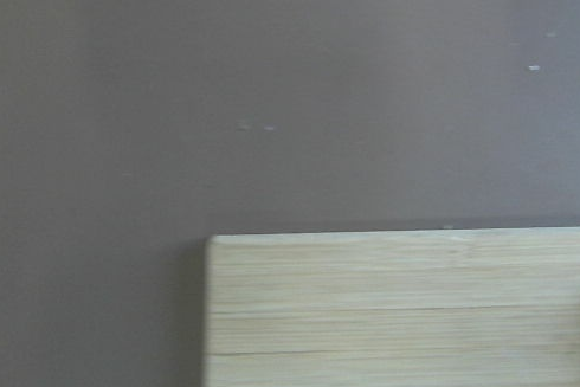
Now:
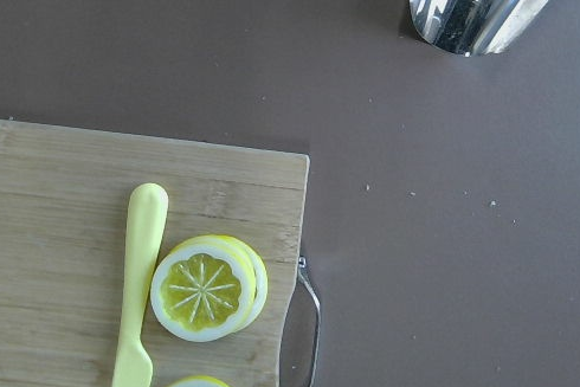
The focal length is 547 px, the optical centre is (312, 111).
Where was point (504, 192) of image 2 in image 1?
out of view
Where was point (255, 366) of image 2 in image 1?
out of view
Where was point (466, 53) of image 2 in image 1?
out of view
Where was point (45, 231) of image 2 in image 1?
[518, 341]
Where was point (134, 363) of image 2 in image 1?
out of view
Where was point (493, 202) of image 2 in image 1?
out of view
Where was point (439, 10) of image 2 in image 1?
out of view
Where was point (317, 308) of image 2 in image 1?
out of view
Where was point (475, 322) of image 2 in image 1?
out of view
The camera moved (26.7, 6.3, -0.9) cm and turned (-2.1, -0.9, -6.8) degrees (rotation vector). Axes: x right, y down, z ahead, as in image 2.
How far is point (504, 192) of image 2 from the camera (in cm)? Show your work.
Match in image 1: out of view, so can't triangulate
Depth ≈ 35.2 cm
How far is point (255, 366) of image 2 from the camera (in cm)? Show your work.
Match in image 1: out of view, so can't triangulate
Depth ≈ 33.0 cm
